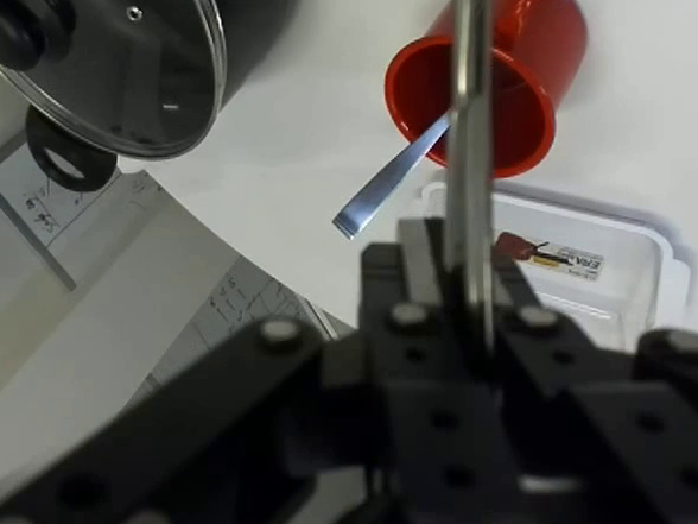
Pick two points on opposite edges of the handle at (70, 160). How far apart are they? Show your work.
Actual size ≈ 7.1 cm
Edges: (26, 135), (107, 181)
Size in pixels = sqrt((107 - 26)^2 + (181 - 135)^2) = 93 px
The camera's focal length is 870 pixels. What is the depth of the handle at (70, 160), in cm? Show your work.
Depth = focal length * actual size / size in pixels = 870 * 7.1 / 93 = 66.4 cm
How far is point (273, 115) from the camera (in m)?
0.655
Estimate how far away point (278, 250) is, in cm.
77.2
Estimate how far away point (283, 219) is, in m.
0.735
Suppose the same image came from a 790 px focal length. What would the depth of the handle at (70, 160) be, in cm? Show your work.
Depth = focal length * actual size / size in pixels = 790 * 7.1 / 93 = 60.3 cm
